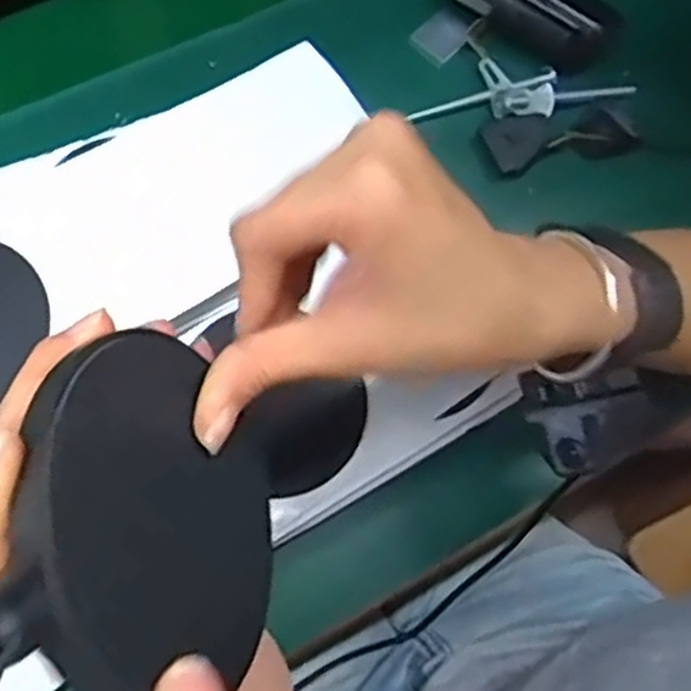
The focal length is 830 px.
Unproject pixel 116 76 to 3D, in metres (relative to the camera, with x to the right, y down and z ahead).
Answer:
(-0.143, -0.169, 0.490)

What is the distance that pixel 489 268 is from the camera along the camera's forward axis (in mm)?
262

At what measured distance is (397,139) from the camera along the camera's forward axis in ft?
0.78

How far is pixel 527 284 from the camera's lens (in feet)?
0.92

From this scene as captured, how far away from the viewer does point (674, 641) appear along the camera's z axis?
33.9 centimetres

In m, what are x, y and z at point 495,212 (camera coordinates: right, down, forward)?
(0.090, -0.083, 0.516)

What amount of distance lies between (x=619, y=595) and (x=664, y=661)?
287 millimetres

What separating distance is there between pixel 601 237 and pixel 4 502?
0.25 meters

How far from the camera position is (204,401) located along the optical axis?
247 millimetres

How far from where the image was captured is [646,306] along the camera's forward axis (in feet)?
1.10

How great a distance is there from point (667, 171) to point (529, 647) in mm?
298

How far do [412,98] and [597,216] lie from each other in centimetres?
13.7

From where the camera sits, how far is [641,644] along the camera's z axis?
35.2 centimetres

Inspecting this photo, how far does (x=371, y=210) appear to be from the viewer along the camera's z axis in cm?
23.2

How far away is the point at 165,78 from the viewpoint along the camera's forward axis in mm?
501

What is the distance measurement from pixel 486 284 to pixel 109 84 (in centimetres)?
33.1

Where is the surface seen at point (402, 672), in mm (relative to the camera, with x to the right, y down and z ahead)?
(32, 198, 557)

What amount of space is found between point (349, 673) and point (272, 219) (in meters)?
0.39

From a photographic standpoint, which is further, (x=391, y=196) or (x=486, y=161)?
(x=486, y=161)
